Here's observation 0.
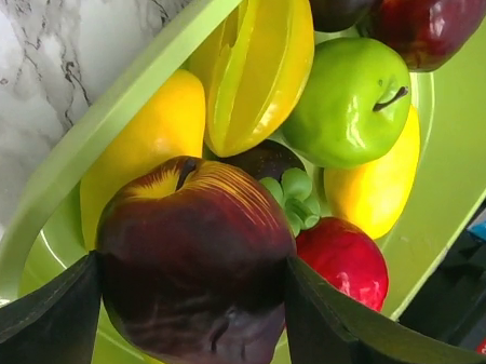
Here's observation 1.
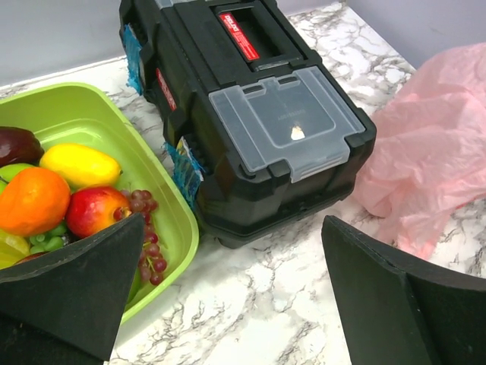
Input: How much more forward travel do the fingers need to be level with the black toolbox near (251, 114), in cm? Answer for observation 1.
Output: 17.0cm
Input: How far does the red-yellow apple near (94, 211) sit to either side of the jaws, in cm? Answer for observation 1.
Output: left 17.0cm
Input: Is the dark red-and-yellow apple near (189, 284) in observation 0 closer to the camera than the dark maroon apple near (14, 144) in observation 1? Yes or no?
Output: yes
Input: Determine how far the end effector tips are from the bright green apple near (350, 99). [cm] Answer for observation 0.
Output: 13.6cm
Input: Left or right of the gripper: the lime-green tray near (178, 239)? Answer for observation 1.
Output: left
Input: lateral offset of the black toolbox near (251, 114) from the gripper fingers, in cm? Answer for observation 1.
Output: right 1.3cm
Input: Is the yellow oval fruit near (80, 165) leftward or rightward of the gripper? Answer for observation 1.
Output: left
